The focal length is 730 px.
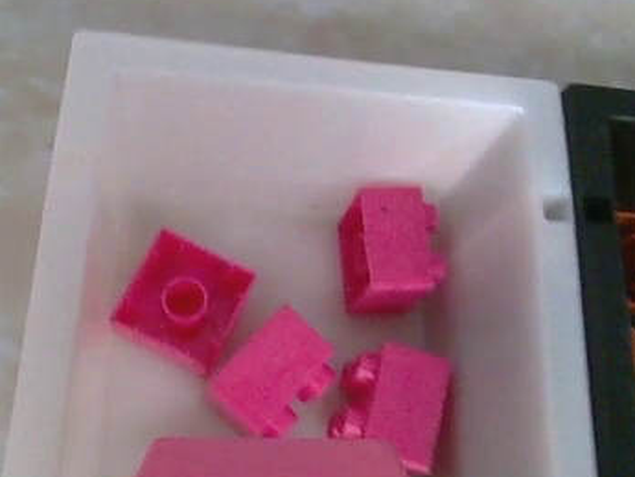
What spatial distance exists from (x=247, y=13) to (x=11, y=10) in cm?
8.5

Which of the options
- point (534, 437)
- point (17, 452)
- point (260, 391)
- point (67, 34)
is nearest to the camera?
point (17, 452)

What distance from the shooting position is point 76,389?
148 millimetres

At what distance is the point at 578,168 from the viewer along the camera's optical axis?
0.179m

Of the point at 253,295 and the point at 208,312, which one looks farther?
the point at 253,295

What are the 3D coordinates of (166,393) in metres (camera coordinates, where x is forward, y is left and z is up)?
(0.215, 0.046, -0.047)

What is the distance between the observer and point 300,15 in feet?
0.899

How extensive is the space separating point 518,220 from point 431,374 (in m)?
0.050

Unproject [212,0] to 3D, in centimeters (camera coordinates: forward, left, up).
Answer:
(26.9, 3.9, 8.8)

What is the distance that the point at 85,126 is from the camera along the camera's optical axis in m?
0.161

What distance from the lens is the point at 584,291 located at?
17.0 cm

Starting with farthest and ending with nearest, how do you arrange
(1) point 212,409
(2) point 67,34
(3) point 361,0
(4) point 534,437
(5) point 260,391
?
1. (3) point 361,0
2. (2) point 67,34
3. (1) point 212,409
4. (5) point 260,391
5. (4) point 534,437

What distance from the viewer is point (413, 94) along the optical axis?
17.9 centimetres

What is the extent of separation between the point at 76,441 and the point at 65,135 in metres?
0.067

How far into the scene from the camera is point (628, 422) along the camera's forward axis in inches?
6.32

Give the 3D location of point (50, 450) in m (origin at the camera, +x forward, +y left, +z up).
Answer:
(0.137, 0.052, -0.041)

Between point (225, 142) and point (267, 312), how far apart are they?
6.1cm

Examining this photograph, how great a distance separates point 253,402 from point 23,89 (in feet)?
0.449

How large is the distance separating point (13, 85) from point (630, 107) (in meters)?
0.192

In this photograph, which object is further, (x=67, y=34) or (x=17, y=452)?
(x=67, y=34)

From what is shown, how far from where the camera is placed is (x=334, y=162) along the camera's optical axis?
0.207 metres

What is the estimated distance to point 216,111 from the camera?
18.2 cm

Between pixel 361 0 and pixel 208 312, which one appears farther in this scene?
pixel 361 0
